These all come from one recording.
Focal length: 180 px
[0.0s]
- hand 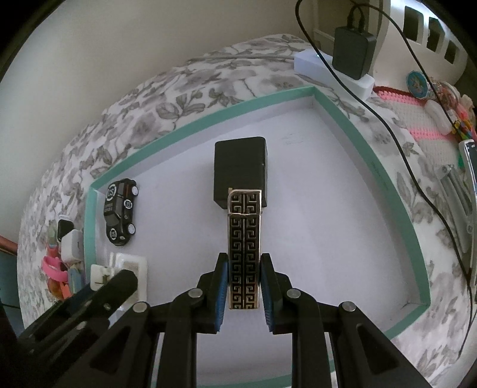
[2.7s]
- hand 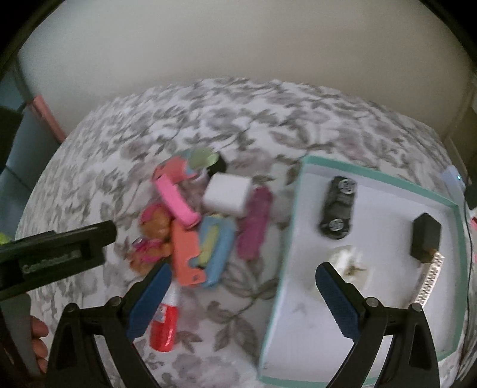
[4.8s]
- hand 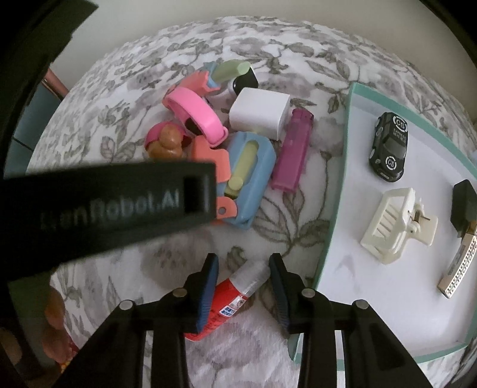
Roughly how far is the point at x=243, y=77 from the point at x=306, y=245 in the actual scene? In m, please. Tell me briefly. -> 0.158 m
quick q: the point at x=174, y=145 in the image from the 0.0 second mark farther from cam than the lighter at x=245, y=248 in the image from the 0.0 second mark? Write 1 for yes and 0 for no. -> 1
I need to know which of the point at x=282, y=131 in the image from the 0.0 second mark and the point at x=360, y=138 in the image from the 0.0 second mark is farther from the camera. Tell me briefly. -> The point at x=282, y=131 in the image from the 0.0 second mark is farther.
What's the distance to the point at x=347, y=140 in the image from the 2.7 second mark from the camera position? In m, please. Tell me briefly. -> Approximately 0.237 m.
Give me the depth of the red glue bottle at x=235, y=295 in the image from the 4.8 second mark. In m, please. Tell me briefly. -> Roughly 0.106 m from the viewpoint.
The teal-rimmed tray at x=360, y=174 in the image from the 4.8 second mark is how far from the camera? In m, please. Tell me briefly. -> Around 0.127 m.
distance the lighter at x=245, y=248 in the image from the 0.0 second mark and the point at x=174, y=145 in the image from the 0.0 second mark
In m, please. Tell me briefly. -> Roughly 0.134 m in a straight line.
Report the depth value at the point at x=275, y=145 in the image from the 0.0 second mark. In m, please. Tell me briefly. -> Roughly 0.166 m from the viewpoint.
